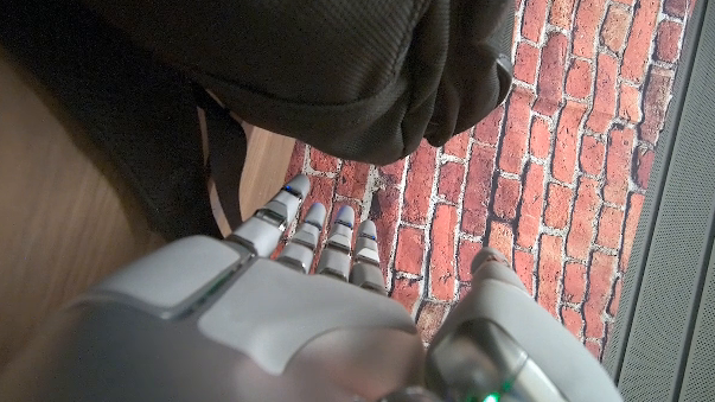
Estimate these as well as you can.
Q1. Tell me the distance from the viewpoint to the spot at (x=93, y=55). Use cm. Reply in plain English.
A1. Somewhere near 10.3 centimetres.

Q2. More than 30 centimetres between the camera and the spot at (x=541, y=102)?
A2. Yes

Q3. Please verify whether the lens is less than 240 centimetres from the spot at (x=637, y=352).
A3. Yes

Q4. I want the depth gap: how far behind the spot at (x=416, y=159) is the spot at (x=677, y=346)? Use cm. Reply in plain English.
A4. I'd say 42.8 centimetres.

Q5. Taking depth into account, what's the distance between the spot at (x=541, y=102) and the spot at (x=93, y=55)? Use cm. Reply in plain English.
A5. Just about 73.8 centimetres.

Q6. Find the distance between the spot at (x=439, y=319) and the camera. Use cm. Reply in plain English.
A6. The camera is 52.8 centimetres from the spot at (x=439, y=319).

